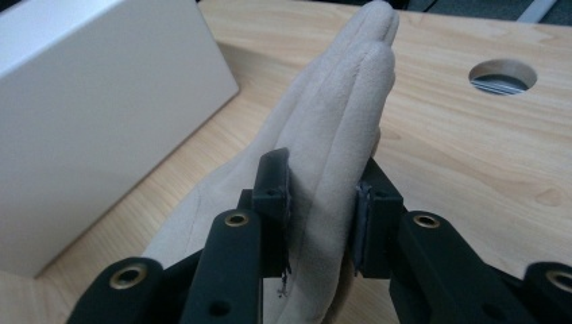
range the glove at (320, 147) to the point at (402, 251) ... 0.036 m.
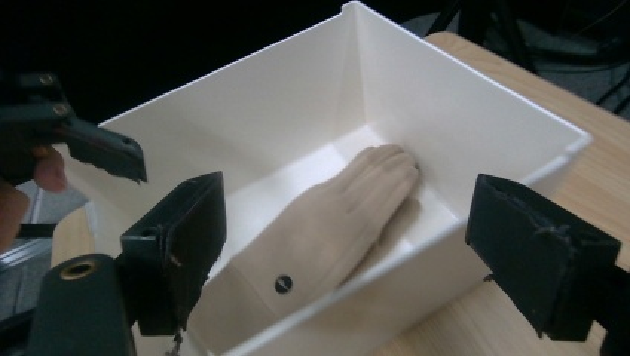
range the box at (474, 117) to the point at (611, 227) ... 0.169 m.
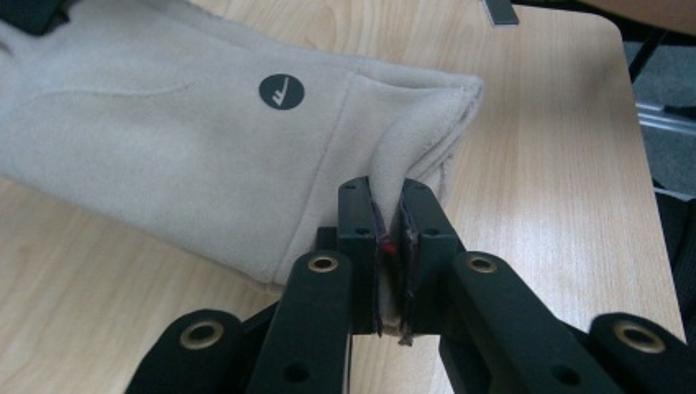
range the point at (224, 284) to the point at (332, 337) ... 0.154 m.
